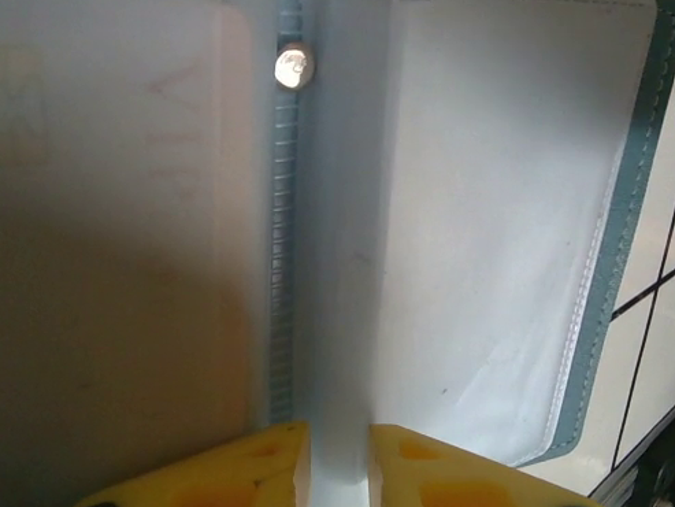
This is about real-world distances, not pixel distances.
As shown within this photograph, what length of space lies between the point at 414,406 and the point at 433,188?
0.041 m

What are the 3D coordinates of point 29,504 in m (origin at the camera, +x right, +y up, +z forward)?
(-0.038, -0.031, 0.065)

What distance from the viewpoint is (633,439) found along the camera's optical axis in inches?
10.35

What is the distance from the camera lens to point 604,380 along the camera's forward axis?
209 mm

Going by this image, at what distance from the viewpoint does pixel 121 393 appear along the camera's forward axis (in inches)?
2.71

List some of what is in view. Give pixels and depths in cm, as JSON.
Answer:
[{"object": "card holder", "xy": [485, 192], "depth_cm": 9.7}, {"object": "pale card", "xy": [60, 166], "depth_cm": 5.6}]

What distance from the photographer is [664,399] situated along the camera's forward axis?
27.8 centimetres

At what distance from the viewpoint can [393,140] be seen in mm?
80

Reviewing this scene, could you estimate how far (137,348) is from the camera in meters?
0.068

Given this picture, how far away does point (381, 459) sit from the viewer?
7.6cm

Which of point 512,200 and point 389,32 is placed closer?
point 389,32

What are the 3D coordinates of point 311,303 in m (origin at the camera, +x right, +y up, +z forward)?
(-0.004, -0.008, 0.088)

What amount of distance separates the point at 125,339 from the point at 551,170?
84 mm

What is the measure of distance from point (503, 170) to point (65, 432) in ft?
0.263

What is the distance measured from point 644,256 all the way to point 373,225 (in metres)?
0.153

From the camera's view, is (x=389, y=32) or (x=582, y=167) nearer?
(x=389, y=32)

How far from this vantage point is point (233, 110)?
0.221ft

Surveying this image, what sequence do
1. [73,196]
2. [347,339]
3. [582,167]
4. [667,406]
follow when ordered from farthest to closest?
[667,406], [582,167], [347,339], [73,196]
